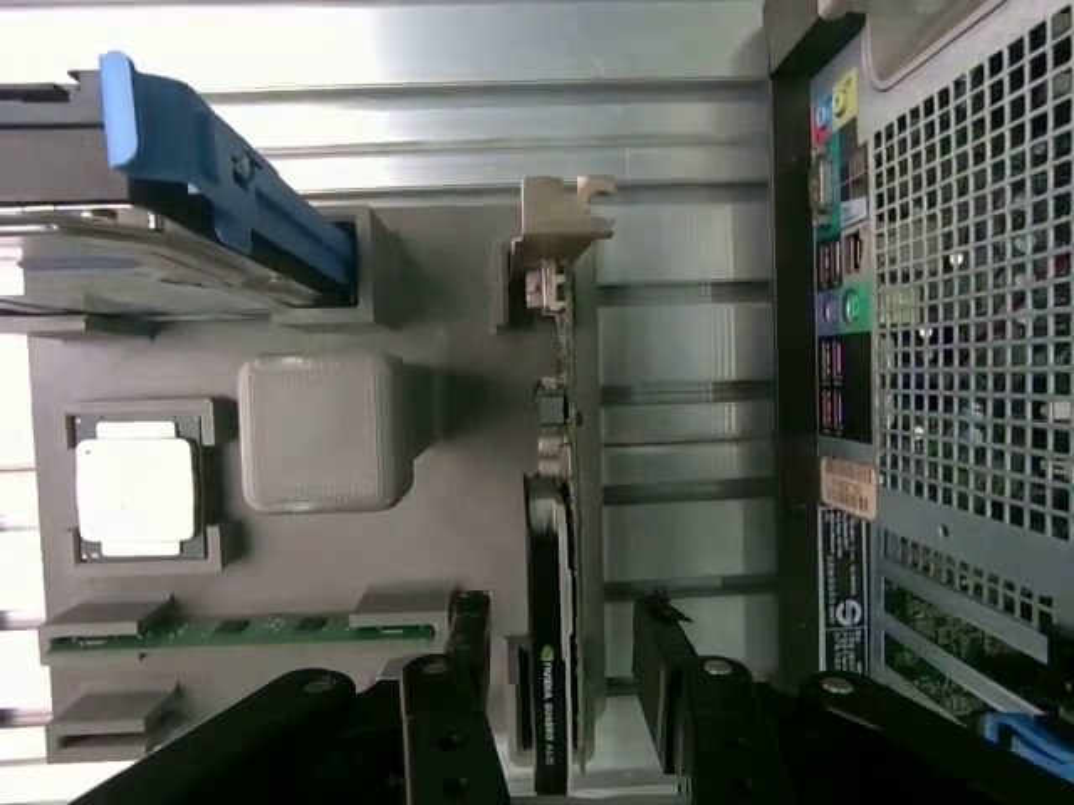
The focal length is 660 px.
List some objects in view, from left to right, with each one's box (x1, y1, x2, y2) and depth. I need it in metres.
1. hard drive: [0, 54, 357, 317]; 0.102 m
2. gray component holder tray: [30, 206, 555, 726]; 0.259 m
3. gray plastic block: [45, 683, 180, 763]; 0.235 m
4. green RAM stick: [50, 614, 435, 652]; 0.241 m
5. gray plastic block: [238, 352, 418, 513]; 0.115 m
6. gray plastic block: [347, 587, 453, 639]; 0.244 m

